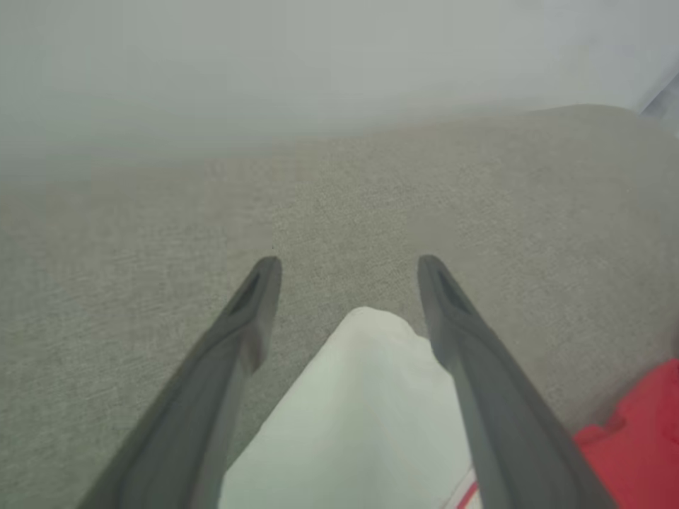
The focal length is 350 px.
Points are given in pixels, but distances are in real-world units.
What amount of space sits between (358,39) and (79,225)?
0.331m

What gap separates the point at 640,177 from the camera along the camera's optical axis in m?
0.333

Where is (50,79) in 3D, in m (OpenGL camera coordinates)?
(-0.258, 0.156, -0.309)

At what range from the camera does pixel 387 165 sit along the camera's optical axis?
0.276 metres

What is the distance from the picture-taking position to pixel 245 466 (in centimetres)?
14.6

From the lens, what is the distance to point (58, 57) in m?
0.296

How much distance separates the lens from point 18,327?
16.5cm

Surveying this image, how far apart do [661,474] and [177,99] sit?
0.477 meters

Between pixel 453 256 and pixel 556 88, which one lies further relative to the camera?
pixel 556 88

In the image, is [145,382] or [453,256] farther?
[453,256]

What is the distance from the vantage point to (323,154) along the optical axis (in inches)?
10.77

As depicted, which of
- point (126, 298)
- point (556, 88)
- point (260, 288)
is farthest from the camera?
point (556, 88)

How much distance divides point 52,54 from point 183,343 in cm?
29.9

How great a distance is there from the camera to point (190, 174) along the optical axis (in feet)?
0.788

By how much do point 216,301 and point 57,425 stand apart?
79 mm

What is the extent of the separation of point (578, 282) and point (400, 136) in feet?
0.603

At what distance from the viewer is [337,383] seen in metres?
0.169

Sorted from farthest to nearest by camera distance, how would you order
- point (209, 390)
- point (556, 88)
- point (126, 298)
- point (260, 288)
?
point (556, 88), point (126, 298), point (260, 288), point (209, 390)

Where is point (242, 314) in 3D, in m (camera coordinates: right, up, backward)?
(-0.023, -0.014, -0.085)

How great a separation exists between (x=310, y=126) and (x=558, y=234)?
0.324 metres

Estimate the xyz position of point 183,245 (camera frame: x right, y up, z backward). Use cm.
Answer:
(-8.9, 0.6, -20.4)

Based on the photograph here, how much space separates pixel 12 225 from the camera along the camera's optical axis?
198 mm

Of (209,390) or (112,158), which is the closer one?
(209,390)
